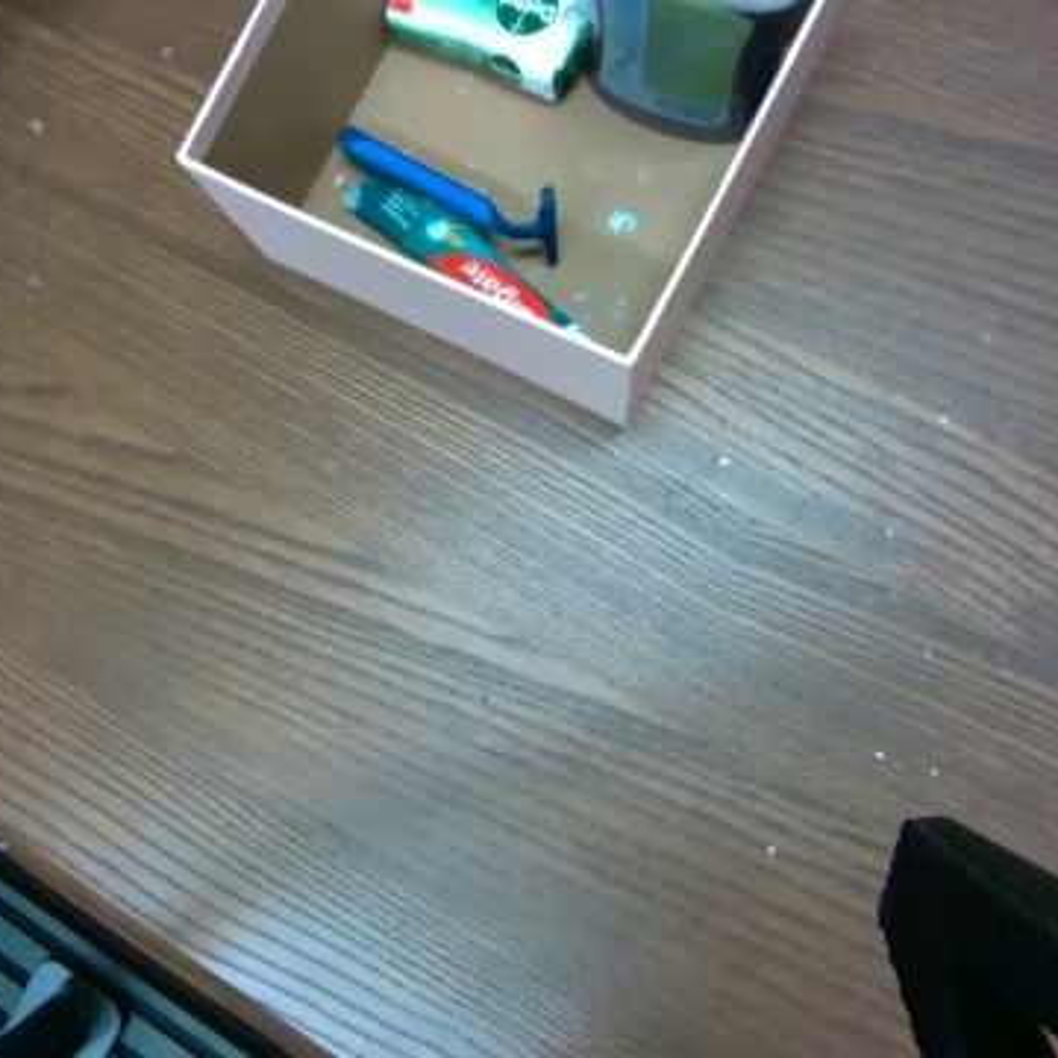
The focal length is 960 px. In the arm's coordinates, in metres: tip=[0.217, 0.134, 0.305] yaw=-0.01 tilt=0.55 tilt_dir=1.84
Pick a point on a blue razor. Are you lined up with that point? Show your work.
Blue razor: at (409, 174)
Where the gripper would land: (547, 682)
Offset right in the picture ≈ -0.057 m
Offset up in the picture ≈ 0.220 m
Picture right, in the arm's axes = (cos(yaw), sin(yaw)) = (cos(-0.01), sin(-0.01)) = (1.000, -0.010)
Picture up, in the arm's axes = (-sin(yaw), cos(yaw)) = (0.010, 1.000)
Move = offset right × picture right + offset up × picture up = -0.057 × (1.000, -0.010) + 0.220 × (0.010, 1.000) = (-0.055, 0.221) m
Goal = tip + move = (0.217, 0.134) + (-0.055, 0.221) = (0.162, 0.355) m
Length of the move = √((-0.055)² + 0.221²) = 0.228 m
Lined up (within 0.02 m)? 0.228 ≥ 0.02, so no
